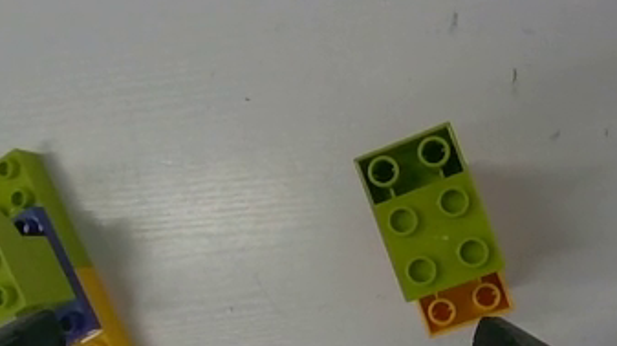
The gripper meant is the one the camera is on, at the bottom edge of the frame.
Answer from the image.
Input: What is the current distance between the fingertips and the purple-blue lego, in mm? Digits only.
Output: 187
